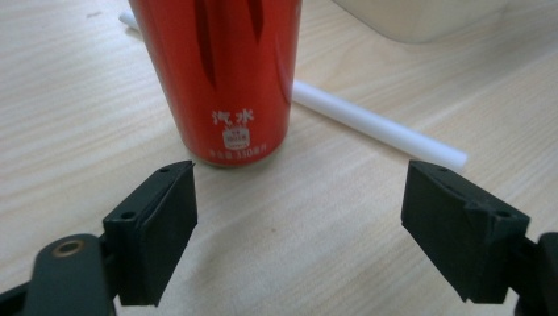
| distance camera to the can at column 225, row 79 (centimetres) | 9.7 |
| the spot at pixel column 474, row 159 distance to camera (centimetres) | 15.2 |
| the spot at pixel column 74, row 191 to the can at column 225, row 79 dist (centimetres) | 9.4 |
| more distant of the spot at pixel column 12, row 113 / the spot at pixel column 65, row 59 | spot at pixel column 65, row 59 |
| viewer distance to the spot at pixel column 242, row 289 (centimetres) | 11.2 |
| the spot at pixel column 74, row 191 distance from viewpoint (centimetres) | 13.2 |
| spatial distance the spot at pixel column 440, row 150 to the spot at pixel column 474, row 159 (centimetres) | 2.5 |
